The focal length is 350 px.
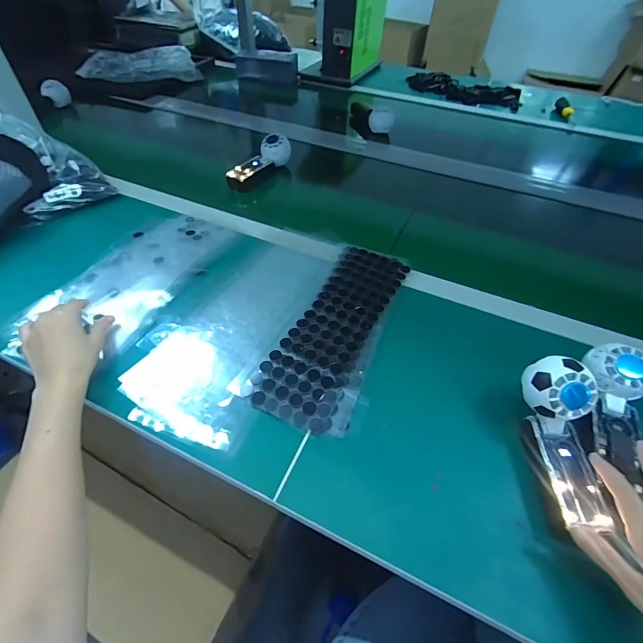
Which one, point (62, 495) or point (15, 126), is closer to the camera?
point (62, 495)

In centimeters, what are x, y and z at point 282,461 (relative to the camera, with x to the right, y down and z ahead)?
(-4.1, 14.4, 35.8)

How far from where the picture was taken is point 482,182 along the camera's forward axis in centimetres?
112.7

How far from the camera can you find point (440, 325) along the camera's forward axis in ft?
1.638

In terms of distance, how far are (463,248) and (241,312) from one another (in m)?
1.232

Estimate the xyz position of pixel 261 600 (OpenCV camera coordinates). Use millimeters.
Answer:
(-150, 699, 868)

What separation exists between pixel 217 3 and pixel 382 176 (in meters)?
1.161

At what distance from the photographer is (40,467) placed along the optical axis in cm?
29.0

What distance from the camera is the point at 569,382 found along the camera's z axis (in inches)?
13.22

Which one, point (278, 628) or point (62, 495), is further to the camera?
point (278, 628)

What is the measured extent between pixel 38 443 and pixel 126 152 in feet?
2.828

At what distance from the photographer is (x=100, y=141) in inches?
36.13

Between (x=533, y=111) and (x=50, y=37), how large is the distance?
170.6cm

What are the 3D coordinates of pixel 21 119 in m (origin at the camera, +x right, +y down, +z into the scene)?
(-0.570, -0.383, 0.664)

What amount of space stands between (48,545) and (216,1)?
2116 millimetres

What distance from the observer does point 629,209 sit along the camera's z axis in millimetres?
817

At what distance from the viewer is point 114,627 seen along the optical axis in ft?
2.364

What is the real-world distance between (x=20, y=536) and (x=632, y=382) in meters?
0.573

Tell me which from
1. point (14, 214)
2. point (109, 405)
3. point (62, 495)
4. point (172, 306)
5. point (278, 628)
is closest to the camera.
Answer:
point (62, 495)

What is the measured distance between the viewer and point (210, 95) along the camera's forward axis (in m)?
1.511

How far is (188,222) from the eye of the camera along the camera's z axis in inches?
24.15

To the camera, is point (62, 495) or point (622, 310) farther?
point (622, 310)

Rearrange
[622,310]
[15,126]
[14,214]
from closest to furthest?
[14,214], [15,126], [622,310]
